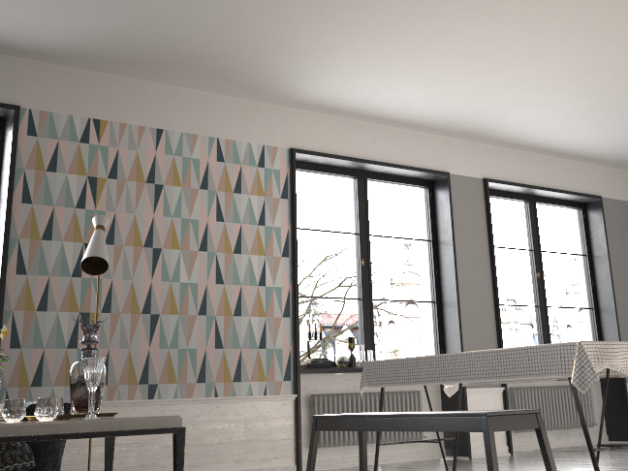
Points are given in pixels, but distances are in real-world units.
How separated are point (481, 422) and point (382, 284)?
42.9 m

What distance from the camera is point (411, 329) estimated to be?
156 ft

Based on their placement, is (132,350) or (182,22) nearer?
(182,22)

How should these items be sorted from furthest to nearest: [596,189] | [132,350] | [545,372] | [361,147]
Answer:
[596,189] > [361,147] > [132,350] > [545,372]

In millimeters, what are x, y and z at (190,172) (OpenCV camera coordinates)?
(-978, -505, 6826)

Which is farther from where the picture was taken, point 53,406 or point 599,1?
point 599,1

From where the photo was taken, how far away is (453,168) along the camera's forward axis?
27.7 ft

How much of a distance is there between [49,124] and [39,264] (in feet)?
3.33

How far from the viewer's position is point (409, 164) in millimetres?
8124

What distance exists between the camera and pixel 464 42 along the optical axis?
611 centimetres

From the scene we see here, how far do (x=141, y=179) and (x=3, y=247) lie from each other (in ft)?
3.73

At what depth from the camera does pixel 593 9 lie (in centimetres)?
560

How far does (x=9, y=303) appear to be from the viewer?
19.4ft

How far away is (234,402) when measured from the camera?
672 cm

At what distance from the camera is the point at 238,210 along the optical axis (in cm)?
701

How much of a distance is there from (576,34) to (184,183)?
3.19 meters

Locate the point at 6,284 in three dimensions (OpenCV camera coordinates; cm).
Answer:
(-206, 32, 593)

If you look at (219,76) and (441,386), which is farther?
(441,386)

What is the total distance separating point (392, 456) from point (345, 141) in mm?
2798

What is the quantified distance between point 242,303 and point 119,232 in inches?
44.8

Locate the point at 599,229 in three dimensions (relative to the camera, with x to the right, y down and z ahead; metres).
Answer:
(3.20, -0.07, 9.57)

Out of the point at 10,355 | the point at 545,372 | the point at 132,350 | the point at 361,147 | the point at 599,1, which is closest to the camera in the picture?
the point at 545,372

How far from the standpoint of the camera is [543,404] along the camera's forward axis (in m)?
8.80
